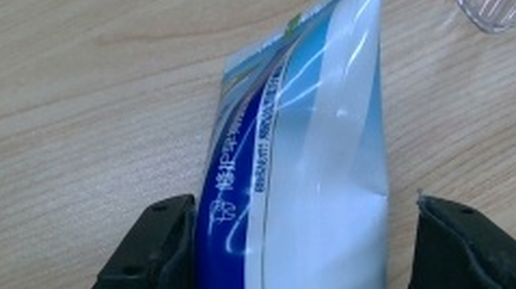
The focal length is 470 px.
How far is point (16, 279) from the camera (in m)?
0.130
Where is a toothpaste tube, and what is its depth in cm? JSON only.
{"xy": [294, 199], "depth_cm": 9.3}
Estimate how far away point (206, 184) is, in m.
0.094
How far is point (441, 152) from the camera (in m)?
0.130
